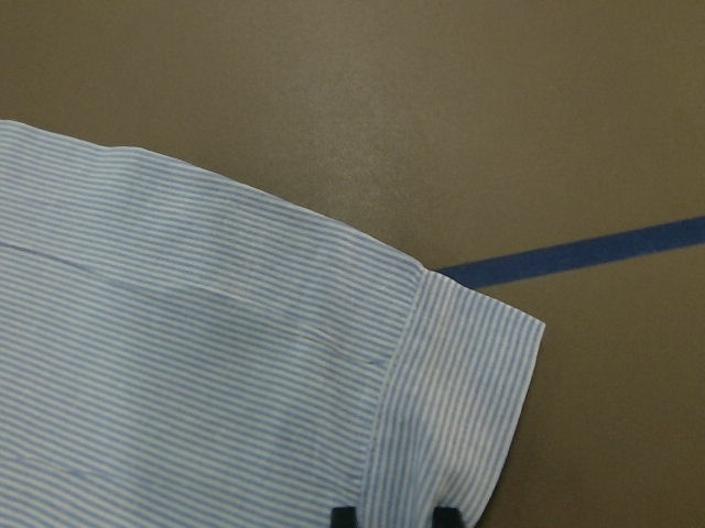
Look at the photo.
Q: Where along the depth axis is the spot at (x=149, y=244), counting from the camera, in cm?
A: About 19.4 centimetres.
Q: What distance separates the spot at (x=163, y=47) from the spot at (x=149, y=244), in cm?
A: About 9.3 centimetres.
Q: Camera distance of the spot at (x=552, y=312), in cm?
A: About 17.5 centimetres.
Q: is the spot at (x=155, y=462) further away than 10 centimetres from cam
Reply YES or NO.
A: YES.
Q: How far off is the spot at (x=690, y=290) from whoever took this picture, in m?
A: About 0.174 metres.
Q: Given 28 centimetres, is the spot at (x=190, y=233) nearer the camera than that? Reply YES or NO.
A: YES.
